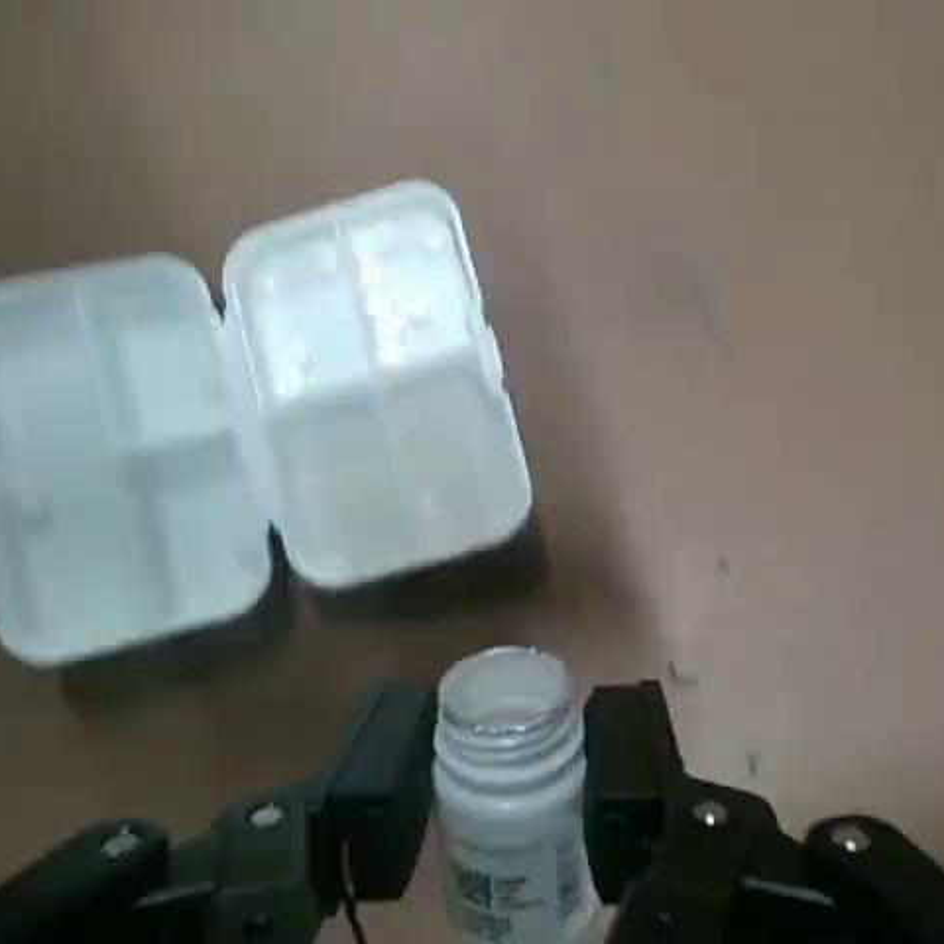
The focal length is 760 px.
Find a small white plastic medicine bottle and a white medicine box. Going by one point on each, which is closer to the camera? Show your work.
Small white plastic medicine bottle: pixel (510, 766), depth ≈ 12.0 cm
White medicine box: pixel (138, 431), depth ≈ 22.3 cm
Compare the depths: 12.0 < 22.3
Closer: small white plastic medicine bottle
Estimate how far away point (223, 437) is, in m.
0.22
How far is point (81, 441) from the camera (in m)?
0.22
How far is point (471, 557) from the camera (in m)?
0.24
